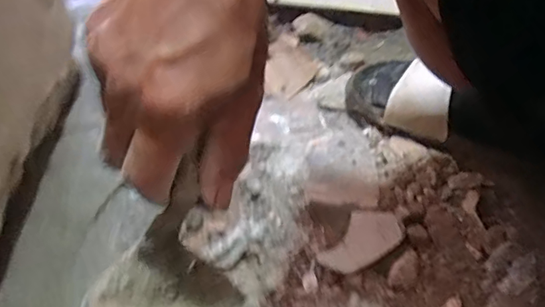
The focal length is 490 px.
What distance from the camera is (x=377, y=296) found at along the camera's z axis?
0.51 meters

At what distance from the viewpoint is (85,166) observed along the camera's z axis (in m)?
0.54

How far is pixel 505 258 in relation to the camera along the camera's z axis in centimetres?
52.6

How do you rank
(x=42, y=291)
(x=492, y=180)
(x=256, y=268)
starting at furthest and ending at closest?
(x=492, y=180) → (x=256, y=268) → (x=42, y=291)

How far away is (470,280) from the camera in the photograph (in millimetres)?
516

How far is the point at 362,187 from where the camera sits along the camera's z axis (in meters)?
0.57

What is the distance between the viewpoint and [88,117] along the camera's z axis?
1.887 ft

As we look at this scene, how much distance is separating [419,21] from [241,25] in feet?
0.63

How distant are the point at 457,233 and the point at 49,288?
1.406 ft

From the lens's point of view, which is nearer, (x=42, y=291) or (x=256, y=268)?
(x=42, y=291)

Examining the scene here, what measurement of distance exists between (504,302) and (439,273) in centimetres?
6.8

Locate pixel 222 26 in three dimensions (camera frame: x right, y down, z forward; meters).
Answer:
(-0.021, -0.053, 0.205)

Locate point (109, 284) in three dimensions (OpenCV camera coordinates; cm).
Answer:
(-7.5, 6.0, 23.0)

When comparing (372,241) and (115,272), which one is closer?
(115,272)

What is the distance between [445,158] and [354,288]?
8.23 inches

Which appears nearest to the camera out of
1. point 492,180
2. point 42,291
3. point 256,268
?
point 42,291

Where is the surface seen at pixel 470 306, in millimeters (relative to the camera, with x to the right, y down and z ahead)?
(202, 155, 501)

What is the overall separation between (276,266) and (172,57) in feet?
1.21

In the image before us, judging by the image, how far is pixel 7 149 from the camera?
0.45m

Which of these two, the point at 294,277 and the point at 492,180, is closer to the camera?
the point at 294,277

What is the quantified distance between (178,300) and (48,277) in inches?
11.27

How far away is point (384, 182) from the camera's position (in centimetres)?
58.7

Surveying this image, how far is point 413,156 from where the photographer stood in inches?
24.01
